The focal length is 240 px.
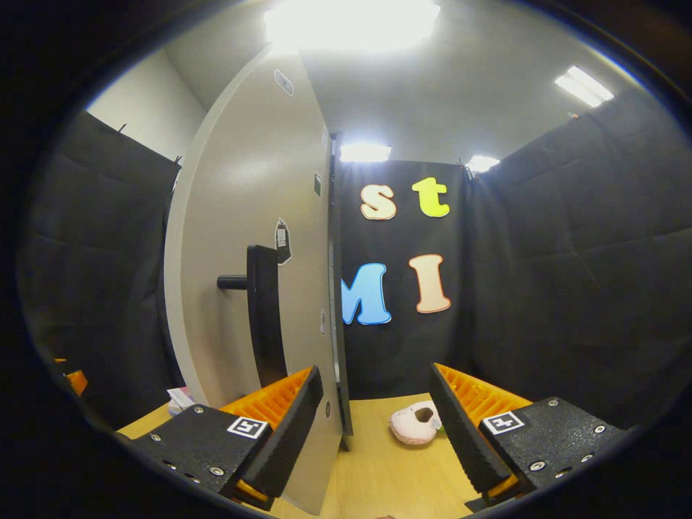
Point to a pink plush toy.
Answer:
(416,422)

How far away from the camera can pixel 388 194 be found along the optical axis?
1148mm

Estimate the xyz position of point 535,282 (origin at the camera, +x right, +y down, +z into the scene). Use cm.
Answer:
(70.0, 9.6, 63.6)

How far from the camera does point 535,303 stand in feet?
2.024

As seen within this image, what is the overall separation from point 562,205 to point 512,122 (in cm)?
173.2

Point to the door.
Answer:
(249, 238)

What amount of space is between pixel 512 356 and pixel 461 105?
2.252 meters

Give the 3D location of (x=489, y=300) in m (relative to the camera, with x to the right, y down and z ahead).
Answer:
(0.622, 0.202, 0.851)

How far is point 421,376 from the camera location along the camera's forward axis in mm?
873

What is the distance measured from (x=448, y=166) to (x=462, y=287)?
834 millimetres

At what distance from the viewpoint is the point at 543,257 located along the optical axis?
0.614 metres

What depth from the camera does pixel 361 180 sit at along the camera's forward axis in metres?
1.185

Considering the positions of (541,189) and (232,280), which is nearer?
(232,280)

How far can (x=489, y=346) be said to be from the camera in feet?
2.569

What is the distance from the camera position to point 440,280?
983 millimetres

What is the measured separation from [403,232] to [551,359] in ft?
2.982

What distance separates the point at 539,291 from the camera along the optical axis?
2.008 ft

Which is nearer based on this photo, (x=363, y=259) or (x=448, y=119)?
(x=363, y=259)

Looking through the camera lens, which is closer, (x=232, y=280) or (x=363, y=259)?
(x=232, y=280)
